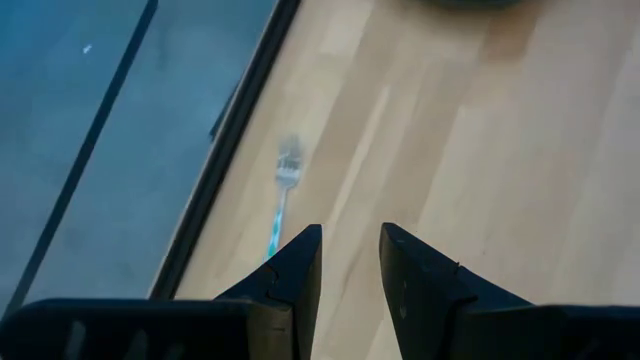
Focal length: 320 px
Relative to the camera, the fork at (x=285, y=185) sits at a depth of 39 centimetres.
The fork at (x=285, y=185) and the surface at (x=211, y=282) are 15 centimetres apart.
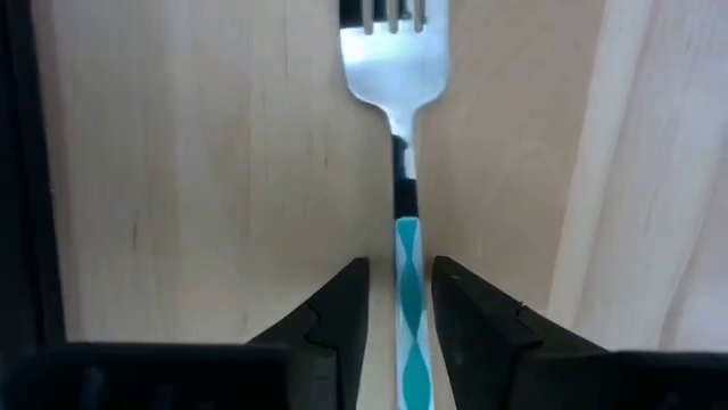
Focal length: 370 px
Relative to the camera, the handle at (x=408, y=256) sits at a depth of 10 centimetres.
The surface at (x=97, y=285) and the handle at (x=408, y=256) are 8 centimetres apart.
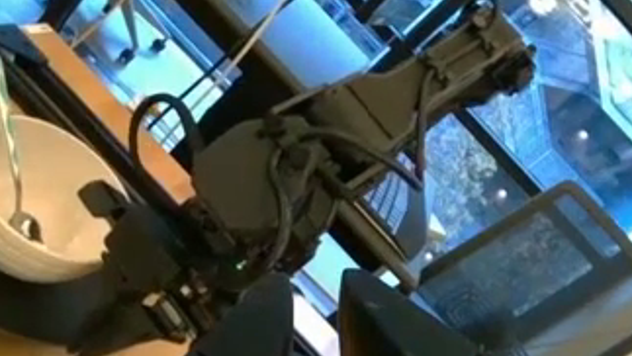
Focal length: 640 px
Relative to the camera, the surface at (x=317, y=288) sits at a depth of 89 centimetres.
The surface at (x=317, y=288) and the surface at (x=517, y=290) are 109 centimetres apart.
